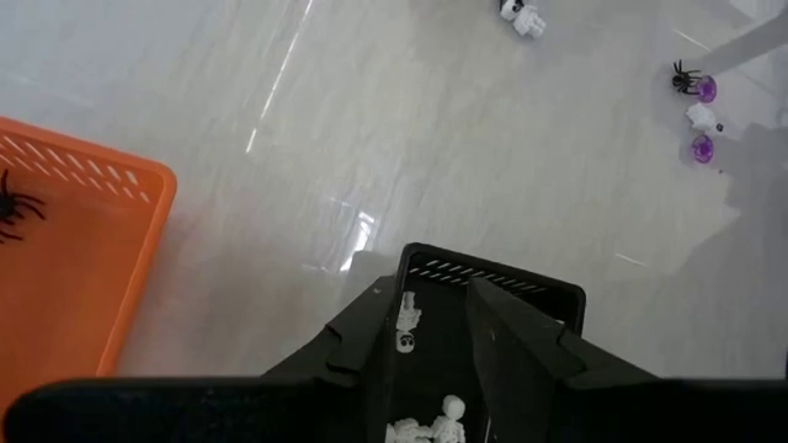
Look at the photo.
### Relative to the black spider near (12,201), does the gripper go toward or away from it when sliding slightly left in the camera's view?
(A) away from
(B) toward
(B)

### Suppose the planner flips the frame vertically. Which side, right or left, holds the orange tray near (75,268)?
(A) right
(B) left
(B)

